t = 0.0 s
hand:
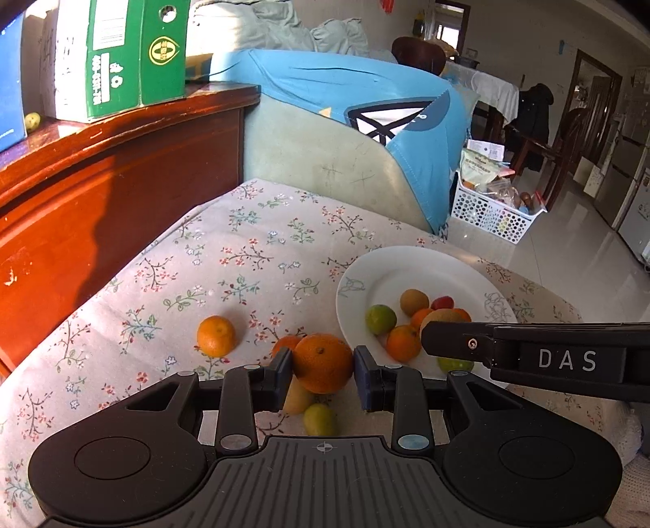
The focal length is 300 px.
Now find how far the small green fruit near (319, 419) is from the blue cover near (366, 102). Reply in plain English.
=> Close to 36.6 cm.
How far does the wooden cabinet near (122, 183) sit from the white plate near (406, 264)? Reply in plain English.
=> About 33.7 cm.
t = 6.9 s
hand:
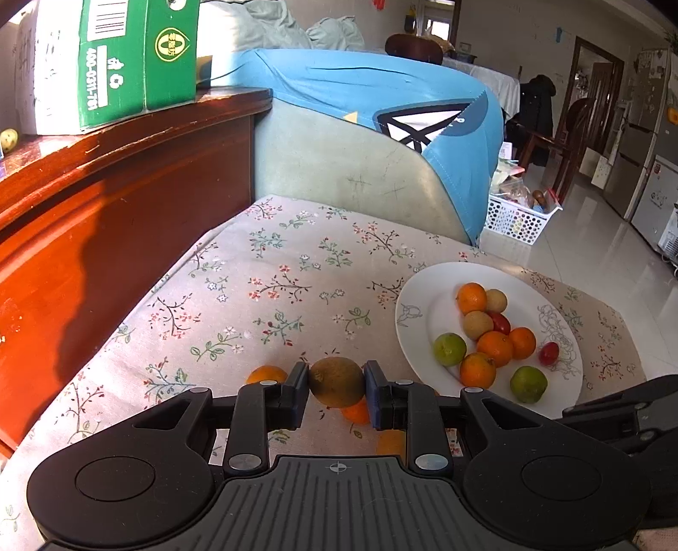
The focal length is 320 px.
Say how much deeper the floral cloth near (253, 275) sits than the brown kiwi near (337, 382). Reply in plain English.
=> It's 17.5 cm farther away.
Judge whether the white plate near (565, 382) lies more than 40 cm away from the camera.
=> no
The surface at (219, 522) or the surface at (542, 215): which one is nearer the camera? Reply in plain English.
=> Pretty sure it's the surface at (219, 522).
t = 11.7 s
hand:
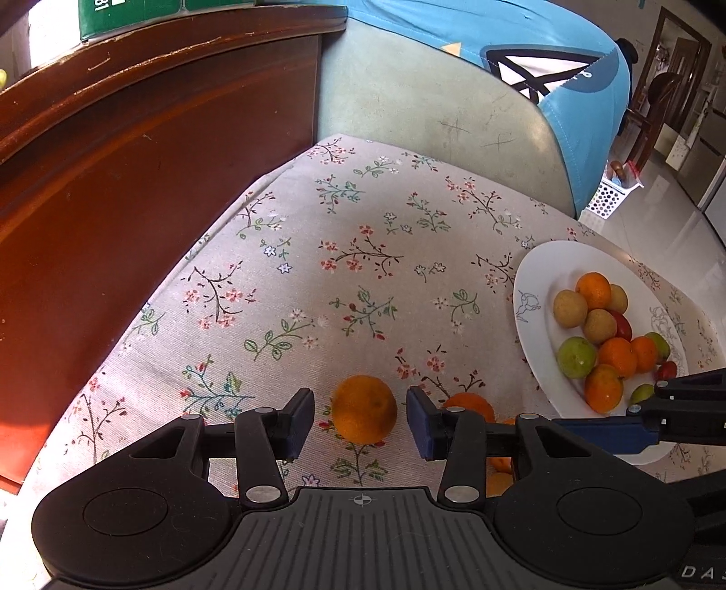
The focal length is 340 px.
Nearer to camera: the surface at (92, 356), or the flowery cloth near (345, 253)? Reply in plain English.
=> The surface at (92, 356) is closest.
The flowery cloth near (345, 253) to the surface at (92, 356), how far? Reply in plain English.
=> About 19.7 cm, straight-line.
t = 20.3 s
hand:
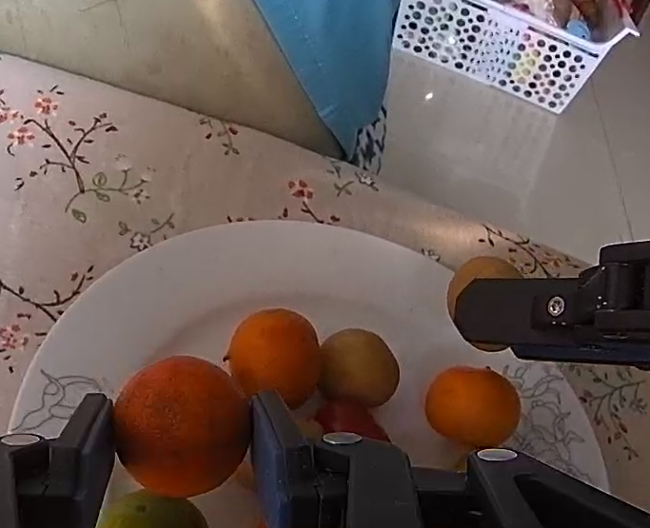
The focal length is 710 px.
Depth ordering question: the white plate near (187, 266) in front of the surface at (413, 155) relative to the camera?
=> yes
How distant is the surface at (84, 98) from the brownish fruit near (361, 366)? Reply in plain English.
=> I'd say 17.6 cm.
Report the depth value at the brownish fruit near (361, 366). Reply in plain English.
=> I'd estimate 23.0 cm.
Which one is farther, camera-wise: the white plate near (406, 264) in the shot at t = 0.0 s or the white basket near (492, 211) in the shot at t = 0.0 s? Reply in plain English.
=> Farther: the white basket
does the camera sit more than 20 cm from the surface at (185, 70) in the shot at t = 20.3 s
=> yes
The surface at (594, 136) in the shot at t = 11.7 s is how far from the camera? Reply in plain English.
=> Close to 24.2 cm.
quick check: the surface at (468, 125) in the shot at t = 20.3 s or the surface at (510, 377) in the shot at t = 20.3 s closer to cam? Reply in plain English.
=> The surface at (510, 377) in the shot at t = 20.3 s.
